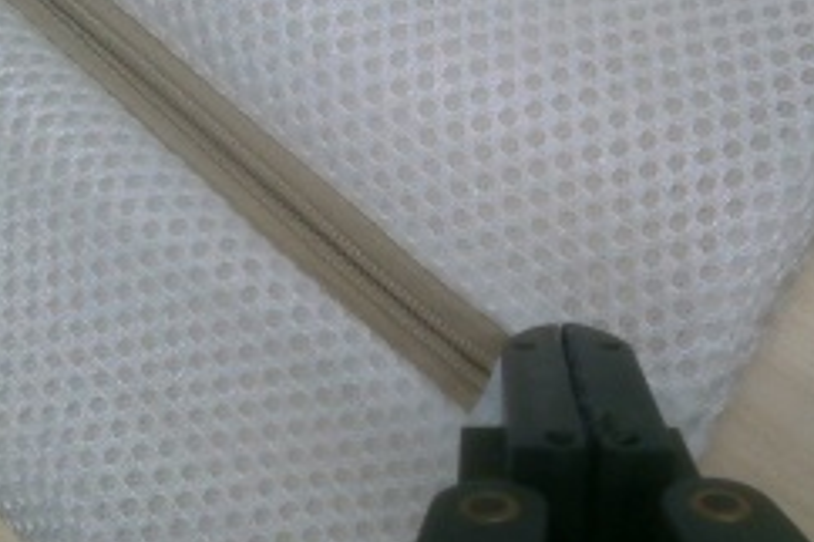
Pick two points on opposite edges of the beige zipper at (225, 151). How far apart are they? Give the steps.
True span ≈ 1.2 cm
Endpoints: (204, 176), (250, 123)
Span in the image = √((250 − 204)² + (176 − 123)²) = 70 px
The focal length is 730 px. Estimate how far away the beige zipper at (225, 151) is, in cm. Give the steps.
Distance = focal length × true span ÷ span in the image = 730 × 1.2 ÷ 70 = 12.5 cm
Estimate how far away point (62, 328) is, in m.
0.113
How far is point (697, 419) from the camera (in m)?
0.101
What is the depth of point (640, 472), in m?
0.070
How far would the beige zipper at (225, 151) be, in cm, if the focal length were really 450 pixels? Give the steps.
Distance = focal length × true span ÷ span in the image = 450 × 1.2 ÷ 70 = 7.7 cm
